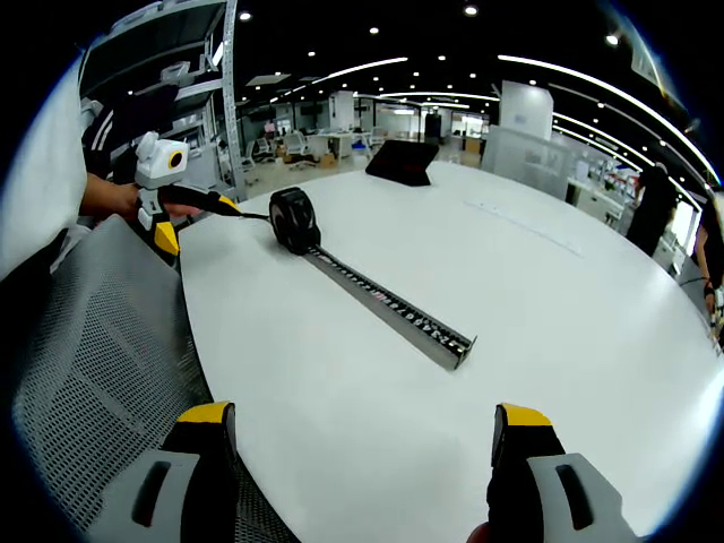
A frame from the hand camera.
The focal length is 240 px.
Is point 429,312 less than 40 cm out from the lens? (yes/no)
yes
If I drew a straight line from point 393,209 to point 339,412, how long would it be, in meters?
0.37
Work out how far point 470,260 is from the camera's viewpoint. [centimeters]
30
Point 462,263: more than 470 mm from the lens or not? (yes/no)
no
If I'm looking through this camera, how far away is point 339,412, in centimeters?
15
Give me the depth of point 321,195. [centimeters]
52
